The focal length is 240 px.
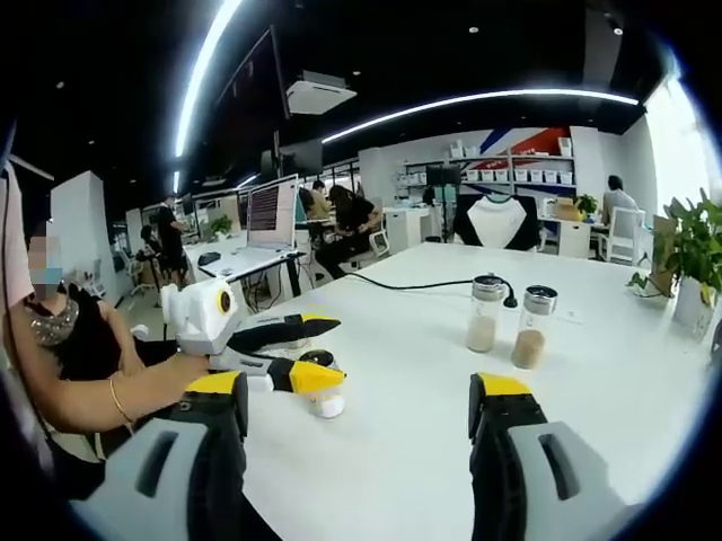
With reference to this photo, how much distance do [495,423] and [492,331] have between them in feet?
1.074

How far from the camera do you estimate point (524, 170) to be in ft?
11.471

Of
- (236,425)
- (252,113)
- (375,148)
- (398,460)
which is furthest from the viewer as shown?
(375,148)

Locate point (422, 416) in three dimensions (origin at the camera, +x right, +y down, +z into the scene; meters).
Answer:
(0.082, 0.186, 0.250)

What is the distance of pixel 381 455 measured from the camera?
201 mm

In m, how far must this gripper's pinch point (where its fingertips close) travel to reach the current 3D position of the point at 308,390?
0.103

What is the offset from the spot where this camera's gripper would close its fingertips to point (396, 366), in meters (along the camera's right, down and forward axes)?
(0.051, 0.101, 0.227)

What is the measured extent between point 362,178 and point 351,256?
411.2 cm

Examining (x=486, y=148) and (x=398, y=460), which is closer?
(x=398, y=460)

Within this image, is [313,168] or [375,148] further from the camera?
[375,148]

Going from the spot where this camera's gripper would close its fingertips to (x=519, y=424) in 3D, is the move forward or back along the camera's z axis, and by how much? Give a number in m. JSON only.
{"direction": "back", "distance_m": 0.071}

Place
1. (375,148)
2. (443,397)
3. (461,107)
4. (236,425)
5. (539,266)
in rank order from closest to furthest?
(236,425) → (443,397) → (539,266) → (461,107) → (375,148)

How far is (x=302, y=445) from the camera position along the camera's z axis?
220mm

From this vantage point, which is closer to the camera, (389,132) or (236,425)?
(236,425)

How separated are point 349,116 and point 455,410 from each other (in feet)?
15.909

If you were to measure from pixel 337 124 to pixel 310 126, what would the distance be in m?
0.552

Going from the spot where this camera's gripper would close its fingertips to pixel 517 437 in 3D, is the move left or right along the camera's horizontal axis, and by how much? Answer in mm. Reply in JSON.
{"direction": "right", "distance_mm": 41}

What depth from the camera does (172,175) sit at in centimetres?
386.0

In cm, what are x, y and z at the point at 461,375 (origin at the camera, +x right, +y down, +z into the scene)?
(15.7, 16.0, 30.7)

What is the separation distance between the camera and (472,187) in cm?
446.8

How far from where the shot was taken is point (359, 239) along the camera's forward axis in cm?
222.7

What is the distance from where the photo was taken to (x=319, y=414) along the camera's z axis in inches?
10.45

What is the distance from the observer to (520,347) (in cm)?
28.7

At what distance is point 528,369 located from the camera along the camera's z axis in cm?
27.7

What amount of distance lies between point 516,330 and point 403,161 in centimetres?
563.6

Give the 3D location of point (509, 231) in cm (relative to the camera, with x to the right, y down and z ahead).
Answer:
(74.5, -18.5, 98.8)

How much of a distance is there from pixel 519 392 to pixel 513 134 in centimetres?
542.0
